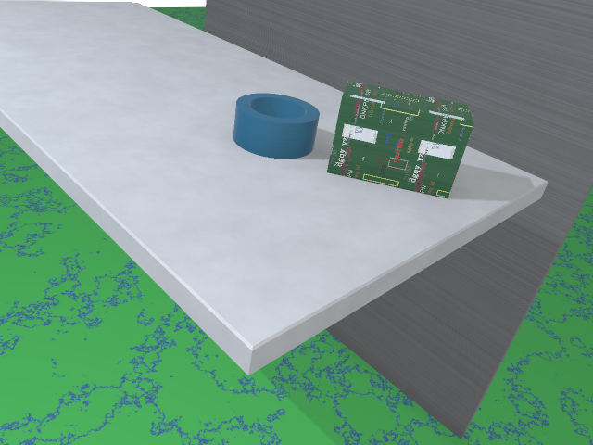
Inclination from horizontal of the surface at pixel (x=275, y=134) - 90°
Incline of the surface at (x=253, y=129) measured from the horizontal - 90°
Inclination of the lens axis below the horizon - 31°
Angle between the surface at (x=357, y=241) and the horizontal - 0°
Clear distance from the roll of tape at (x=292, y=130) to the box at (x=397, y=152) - 3 centimetres
